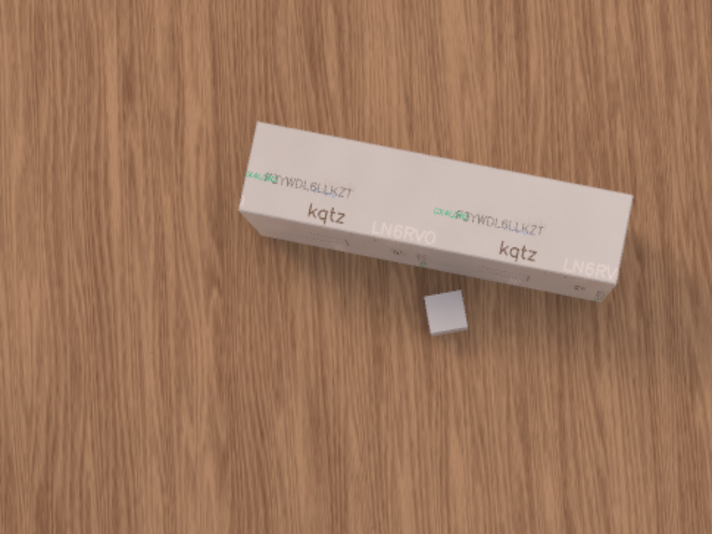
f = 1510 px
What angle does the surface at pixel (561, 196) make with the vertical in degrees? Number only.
90

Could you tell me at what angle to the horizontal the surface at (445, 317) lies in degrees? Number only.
0

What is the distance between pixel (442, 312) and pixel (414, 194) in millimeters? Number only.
94

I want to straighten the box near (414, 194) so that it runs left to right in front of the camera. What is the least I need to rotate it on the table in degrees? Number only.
12

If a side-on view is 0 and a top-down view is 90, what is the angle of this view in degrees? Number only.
82

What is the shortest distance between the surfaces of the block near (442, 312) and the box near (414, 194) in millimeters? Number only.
11

